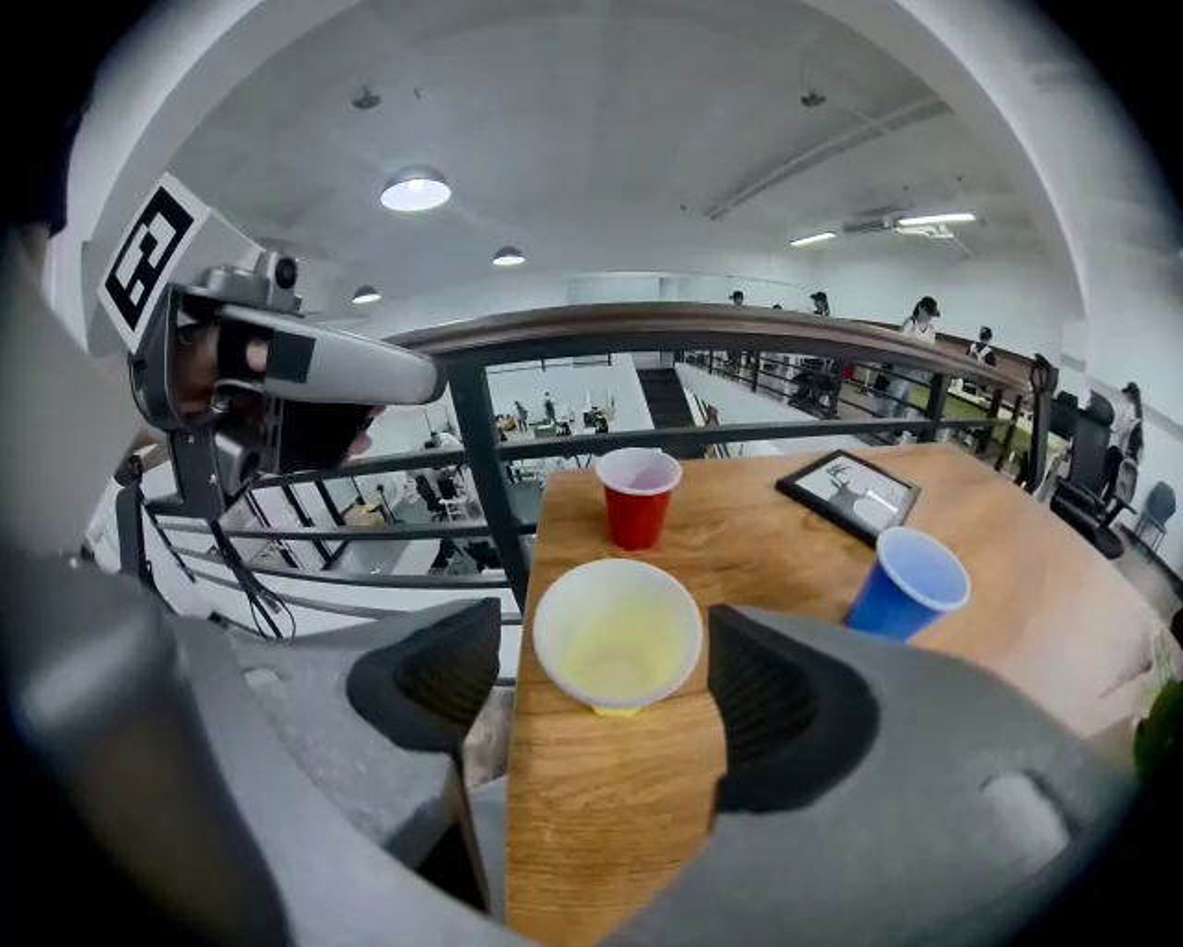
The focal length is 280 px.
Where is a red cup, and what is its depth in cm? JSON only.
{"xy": [636, 496], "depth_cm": 21.7}
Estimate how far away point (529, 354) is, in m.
0.425
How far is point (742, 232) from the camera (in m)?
4.211
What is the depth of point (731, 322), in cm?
41.2
